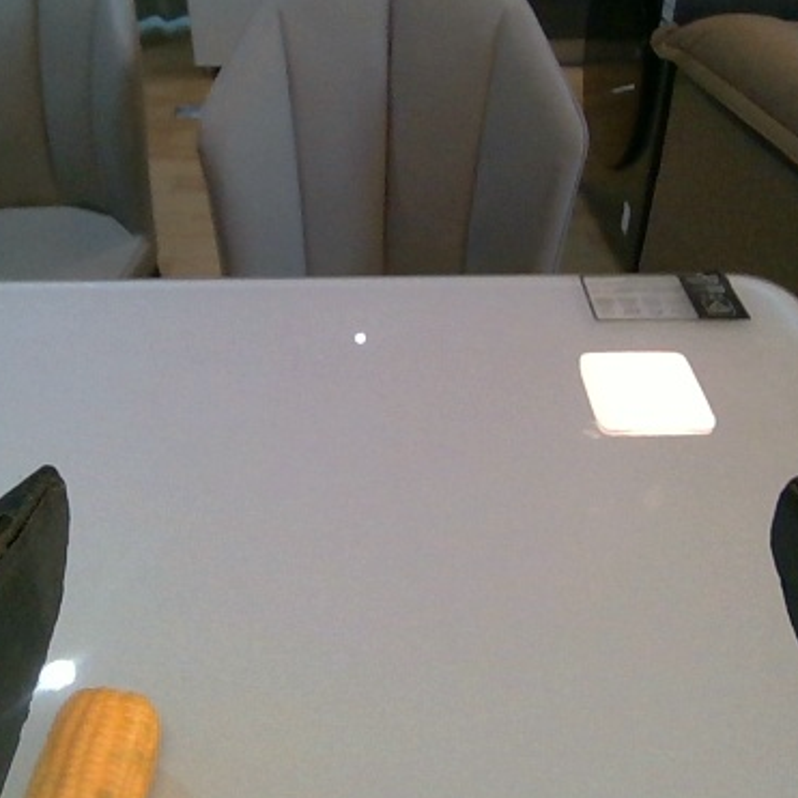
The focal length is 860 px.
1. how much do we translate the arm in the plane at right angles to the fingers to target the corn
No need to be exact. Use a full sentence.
The horizontal and vertical correction to target the corn is 12 cm left and 29 cm down.
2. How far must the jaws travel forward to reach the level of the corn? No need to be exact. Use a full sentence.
Projected onto the approach axis, the distance from the fingertips to the corn comes to 16 cm.
